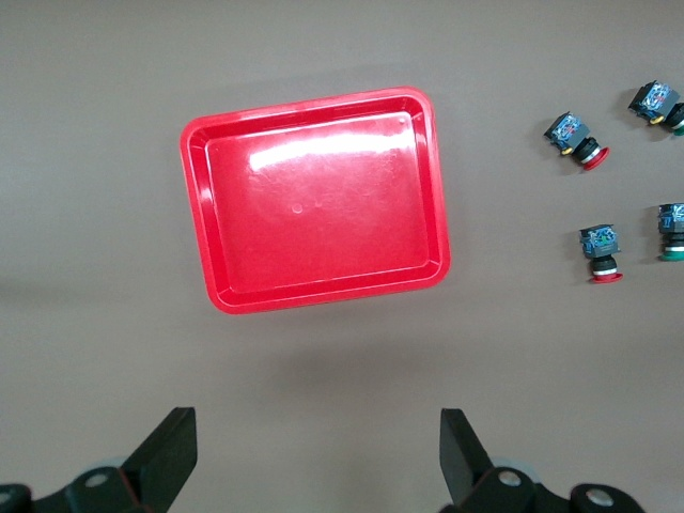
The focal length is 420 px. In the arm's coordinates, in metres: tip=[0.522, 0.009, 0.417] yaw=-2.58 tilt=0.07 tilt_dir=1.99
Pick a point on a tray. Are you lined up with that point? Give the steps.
Tray: at (316, 197)
Where the gripper would land: (341, 256)
Offset right in the picture ≈ -0.032 m
Offset up in the picture ≈ 0.084 m
Picture right, in the arm's axes = (cos(yaw), sin(yaw)) = (cos(-2.58), sin(-2.58)) = (-0.846, -0.533)
Picture up, in the arm's axes = (-sin(yaw), cos(yaw)) = (0.533, -0.846)
Move = offset right · picture right + offset up · picture up = -0.032 · (-0.846, -0.533) + 0.084 · (0.533, -0.846) = (0.072, -0.054) m
New position = tip + move = (0.522, 0.009) + (0.072, -0.054) = (0.594, -0.045) m
Distance to move = √(0.072² + (-0.054)²) = 0.090 m
Lined up (within 0.02 m)? 0.090 ≥ 0.02, so no
